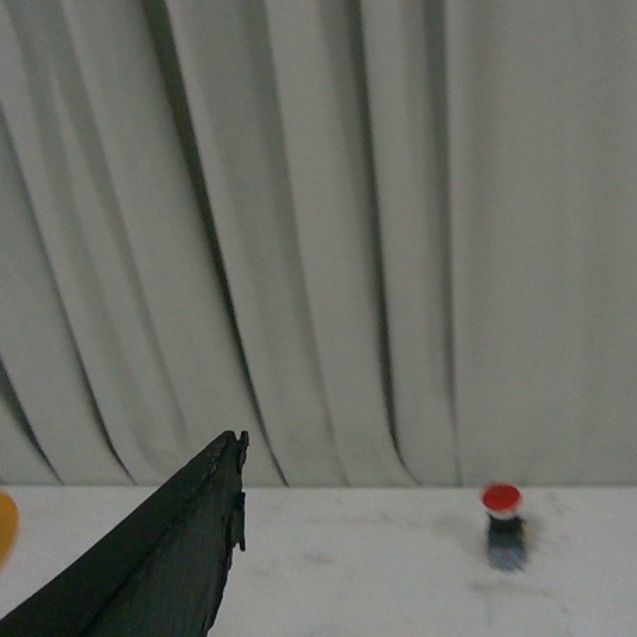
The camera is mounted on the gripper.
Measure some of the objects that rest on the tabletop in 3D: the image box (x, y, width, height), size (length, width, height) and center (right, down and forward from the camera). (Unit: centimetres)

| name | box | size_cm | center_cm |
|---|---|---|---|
| small jar with red lid | [481, 484, 46, 86] | [3.7, 2.7, 7.6] | [17.8, 20.4, 51.8] |

